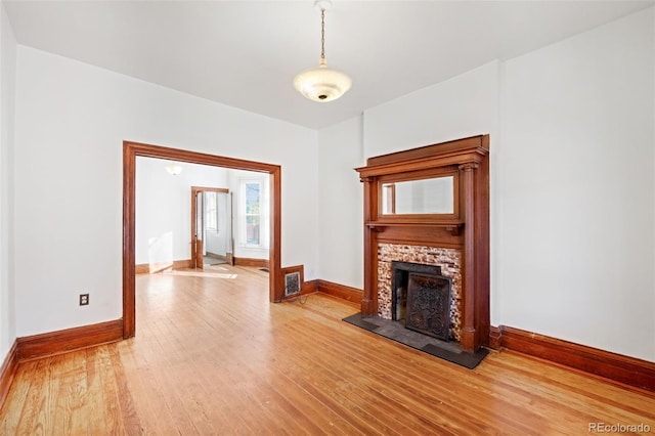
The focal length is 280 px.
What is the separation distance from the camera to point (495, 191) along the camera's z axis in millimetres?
3012

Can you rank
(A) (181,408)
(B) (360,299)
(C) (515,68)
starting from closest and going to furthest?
(A) (181,408) → (C) (515,68) → (B) (360,299)

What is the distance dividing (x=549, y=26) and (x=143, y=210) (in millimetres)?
7907

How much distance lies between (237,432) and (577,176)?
344cm

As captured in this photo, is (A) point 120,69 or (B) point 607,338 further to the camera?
(A) point 120,69

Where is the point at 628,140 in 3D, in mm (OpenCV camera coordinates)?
(2495, -640, 2346)

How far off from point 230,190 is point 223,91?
4841 millimetres

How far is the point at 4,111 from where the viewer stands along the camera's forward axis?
7.56 feet

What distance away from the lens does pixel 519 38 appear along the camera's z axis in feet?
8.59

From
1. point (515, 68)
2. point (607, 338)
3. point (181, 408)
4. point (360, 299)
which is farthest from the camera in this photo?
point (360, 299)

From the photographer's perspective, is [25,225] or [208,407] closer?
[208,407]

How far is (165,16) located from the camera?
7.57ft

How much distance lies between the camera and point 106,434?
5.90 ft

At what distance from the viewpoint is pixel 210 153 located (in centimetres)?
391

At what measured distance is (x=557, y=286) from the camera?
8.85 feet

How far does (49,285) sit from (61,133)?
1.53 m

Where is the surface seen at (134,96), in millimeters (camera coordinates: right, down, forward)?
(-2250, -1414, 3305)

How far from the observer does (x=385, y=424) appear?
6.22 feet

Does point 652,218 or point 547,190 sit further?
point 547,190

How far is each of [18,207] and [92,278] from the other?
93 cm

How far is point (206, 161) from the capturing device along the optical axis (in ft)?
12.8

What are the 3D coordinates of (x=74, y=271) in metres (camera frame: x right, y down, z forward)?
(-2.63, 0.56, 2.94)

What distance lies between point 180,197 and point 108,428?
6414 millimetres
